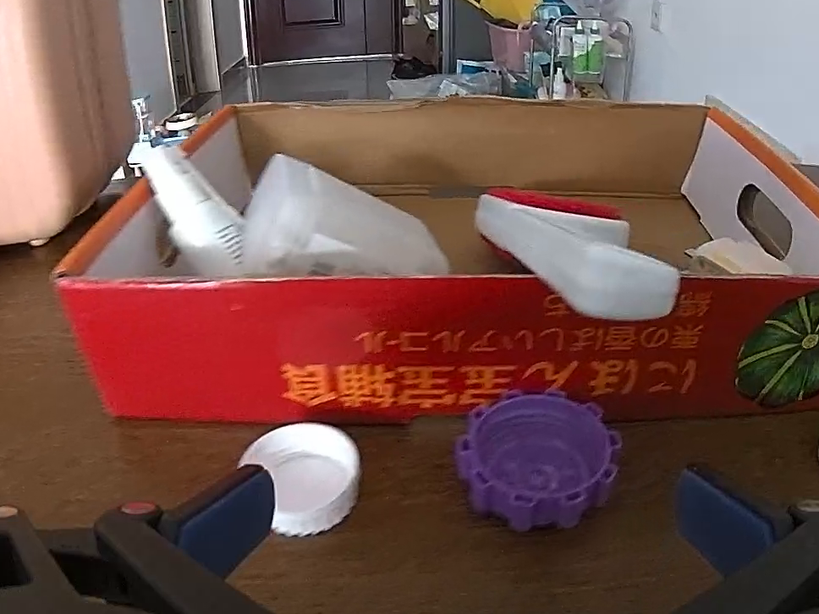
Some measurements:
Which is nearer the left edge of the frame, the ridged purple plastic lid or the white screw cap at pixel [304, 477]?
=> the white screw cap
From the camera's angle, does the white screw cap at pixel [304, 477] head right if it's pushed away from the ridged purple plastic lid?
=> no
